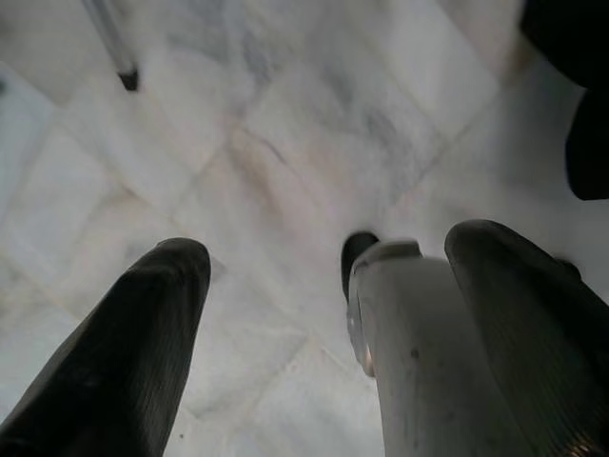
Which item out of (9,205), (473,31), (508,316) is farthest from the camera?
(9,205)

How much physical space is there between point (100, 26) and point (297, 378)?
2.031 feet

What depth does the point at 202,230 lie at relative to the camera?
2.139ft

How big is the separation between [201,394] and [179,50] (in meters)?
0.584

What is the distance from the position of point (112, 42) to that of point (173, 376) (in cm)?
65.4

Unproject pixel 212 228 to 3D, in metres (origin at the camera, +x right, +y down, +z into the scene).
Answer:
(-0.164, 0.001, 0.649)

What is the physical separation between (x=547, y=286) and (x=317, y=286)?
1.869 ft

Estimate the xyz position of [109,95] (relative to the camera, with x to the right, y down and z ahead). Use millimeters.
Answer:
(-344, -226, 659)

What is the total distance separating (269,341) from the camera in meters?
0.646

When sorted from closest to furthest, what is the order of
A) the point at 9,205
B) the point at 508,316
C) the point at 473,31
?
the point at 508,316 → the point at 473,31 → the point at 9,205

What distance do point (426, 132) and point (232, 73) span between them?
0.327m

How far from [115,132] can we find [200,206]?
7.76 inches

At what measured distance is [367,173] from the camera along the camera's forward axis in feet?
2.012

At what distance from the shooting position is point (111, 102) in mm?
660

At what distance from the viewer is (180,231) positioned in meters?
0.657

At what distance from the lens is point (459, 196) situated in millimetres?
599

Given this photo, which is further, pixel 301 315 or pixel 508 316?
pixel 301 315

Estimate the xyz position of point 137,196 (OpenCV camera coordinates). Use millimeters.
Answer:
(-298, -53, 663)

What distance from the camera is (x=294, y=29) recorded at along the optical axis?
24.26 inches

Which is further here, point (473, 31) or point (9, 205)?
point (9, 205)

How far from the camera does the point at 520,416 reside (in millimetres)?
71

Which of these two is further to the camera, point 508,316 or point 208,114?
point 208,114

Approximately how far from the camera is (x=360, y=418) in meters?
0.637
